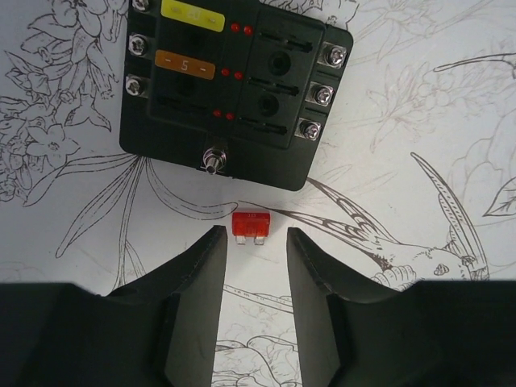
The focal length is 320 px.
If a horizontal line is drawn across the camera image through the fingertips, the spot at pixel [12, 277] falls below it.
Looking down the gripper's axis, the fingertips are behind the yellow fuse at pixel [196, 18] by 2.1 cm.
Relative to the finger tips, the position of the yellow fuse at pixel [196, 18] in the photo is higher.
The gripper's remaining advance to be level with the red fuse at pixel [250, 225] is 0.8 cm.
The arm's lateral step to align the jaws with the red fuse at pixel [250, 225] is 0.2 cm right.
